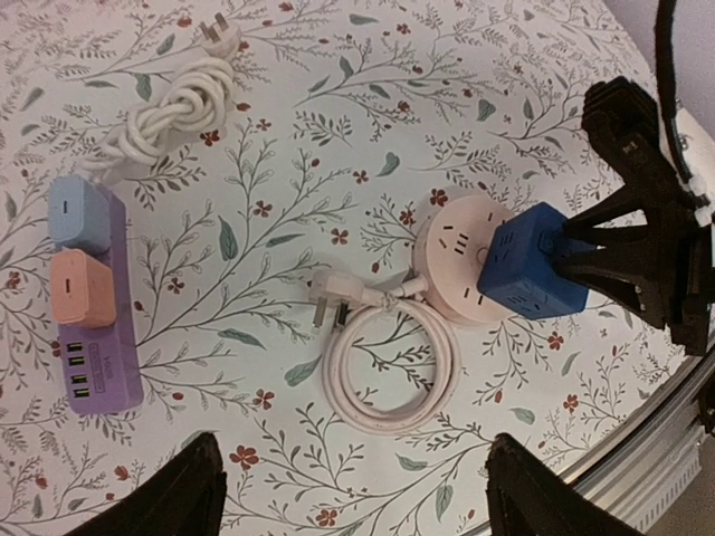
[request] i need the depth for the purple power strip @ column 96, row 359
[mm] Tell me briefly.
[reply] Roughly 207 mm from the viewpoint.
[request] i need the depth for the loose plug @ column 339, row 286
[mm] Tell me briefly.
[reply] Roughly 246 mm from the viewpoint.
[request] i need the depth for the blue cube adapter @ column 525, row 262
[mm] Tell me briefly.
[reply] Roughly 221 mm from the viewpoint.
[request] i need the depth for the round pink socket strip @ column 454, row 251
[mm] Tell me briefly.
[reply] Roughly 275 mm from the viewpoint.
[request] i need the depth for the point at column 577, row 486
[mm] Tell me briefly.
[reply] Roughly 285 mm from the viewpoint.
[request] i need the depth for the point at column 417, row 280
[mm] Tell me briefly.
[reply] Roughly 277 mm from the viewpoint.
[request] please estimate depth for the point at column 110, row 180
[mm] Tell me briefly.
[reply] Close to 262 mm.
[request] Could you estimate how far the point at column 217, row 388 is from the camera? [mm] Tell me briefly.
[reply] 248 mm.
